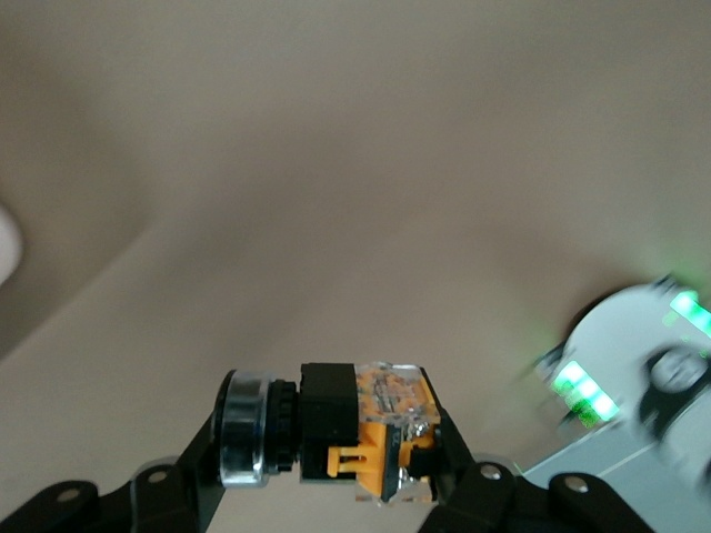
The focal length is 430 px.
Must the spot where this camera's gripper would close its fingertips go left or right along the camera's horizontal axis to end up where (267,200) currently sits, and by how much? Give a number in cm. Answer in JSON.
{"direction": "left", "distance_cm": 7.1}

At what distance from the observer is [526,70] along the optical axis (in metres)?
0.373

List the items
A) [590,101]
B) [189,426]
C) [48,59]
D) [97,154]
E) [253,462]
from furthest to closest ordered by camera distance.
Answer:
1. [189,426]
2. [590,101]
3. [97,154]
4. [48,59]
5. [253,462]

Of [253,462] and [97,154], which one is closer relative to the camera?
[253,462]

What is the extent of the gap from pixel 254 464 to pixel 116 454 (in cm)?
47.9

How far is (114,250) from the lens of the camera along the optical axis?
1.262ft

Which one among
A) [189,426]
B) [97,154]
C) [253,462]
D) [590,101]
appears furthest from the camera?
[189,426]

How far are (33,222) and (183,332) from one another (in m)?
0.162

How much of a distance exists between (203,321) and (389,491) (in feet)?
1.156

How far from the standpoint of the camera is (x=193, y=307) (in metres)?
0.426

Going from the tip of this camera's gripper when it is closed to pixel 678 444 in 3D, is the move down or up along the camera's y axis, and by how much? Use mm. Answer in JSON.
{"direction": "down", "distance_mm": 104}

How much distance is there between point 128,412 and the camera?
18.59 inches

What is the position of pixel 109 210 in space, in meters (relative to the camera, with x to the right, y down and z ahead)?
(-0.214, -0.050, 0.367)

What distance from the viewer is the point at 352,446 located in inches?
4.80

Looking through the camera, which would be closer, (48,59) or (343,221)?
(48,59)

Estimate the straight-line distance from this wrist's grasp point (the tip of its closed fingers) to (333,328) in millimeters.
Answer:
304

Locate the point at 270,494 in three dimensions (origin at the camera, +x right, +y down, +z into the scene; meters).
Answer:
(-0.118, 0.306, 0.576)

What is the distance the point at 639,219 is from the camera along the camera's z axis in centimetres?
47.0

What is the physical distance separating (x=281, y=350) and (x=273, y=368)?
0.085ft

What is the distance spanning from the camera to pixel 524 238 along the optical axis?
45.5cm

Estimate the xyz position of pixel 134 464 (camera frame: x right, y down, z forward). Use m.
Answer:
(-0.267, 0.235, 0.509)

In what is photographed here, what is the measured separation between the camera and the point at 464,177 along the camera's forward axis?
410mm

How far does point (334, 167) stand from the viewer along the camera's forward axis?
0.384 meters

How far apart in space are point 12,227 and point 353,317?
315 millimetres

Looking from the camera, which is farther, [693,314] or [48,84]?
[693,314]

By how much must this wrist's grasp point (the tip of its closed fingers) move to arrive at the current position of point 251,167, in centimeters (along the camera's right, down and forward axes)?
(-8.1, -14.7, 20.7)

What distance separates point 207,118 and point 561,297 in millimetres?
424
